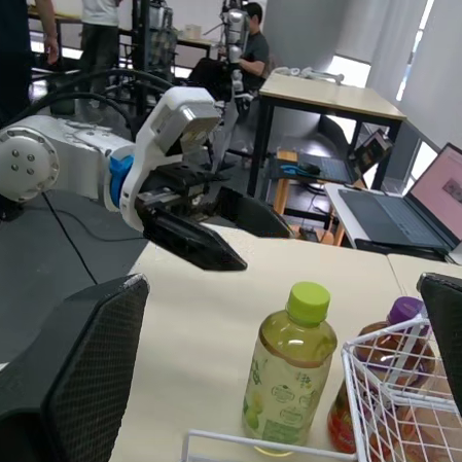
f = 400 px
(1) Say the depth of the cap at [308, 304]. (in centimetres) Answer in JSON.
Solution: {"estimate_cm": 30.2}
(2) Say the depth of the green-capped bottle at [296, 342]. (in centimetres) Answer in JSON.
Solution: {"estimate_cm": 30.7}
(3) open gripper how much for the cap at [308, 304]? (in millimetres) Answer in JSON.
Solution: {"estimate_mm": 30}
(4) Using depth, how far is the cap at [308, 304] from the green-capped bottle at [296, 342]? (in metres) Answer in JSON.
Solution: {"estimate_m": 0.031}
